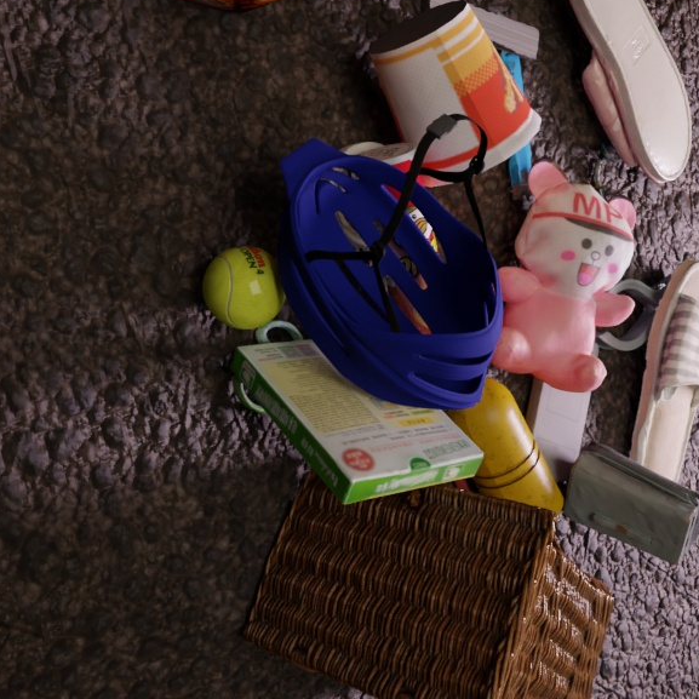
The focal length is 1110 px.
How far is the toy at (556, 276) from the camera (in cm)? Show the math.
Edge pixels: (597, 191), (536, 378)
Physical size across the view ≈ 19.3 cm
Size in pixels = √((597 − 536)² + (378 − 191)²) = 197 px
Distance = focal length × physical size / size in pixels = 1110 × 19.3 / 197 = 108.7 cm
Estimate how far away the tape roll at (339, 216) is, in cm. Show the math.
Edge pixels: (369, 141), (353, 251)
Physical size across the view ≈ 9.7 cm
Size in pixels = √((369 − 353)² + (251 − 141)²) = 111 px
Distance = focal length × physical size / size in pixels = 1110 × 9.7 / 111 = 97.0 cm
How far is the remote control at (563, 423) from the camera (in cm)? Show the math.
Edge pixels: (574, 392), (556, 480)
Physical size across the view ≈ 9.2 cm
Size in pixels = √((574 − 556)² + (480 − 392)²) = 90 px
Distance = focal length × physical size / size in pixels = 1110 × 9.2 / 90 = 113.5 cm
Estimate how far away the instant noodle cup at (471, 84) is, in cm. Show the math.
Edge pixels: (405, 19), (493, 167)
Physical size across the view ≈ 15.0 cm
Size in pixels = √((493 − 405)² + (167 − 19)²) = 172 px
Distance = focal length × physical size / size in pixels = 1110 × 15.0 / 172 = 96.8 cm
